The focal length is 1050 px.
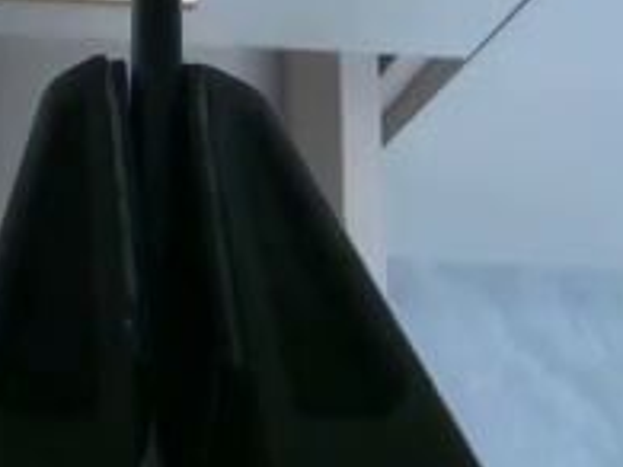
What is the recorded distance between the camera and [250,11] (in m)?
0.44

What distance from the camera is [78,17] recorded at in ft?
1.38

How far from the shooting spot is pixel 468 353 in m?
1.06

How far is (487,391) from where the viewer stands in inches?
41.56

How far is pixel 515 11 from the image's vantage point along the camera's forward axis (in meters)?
0.45
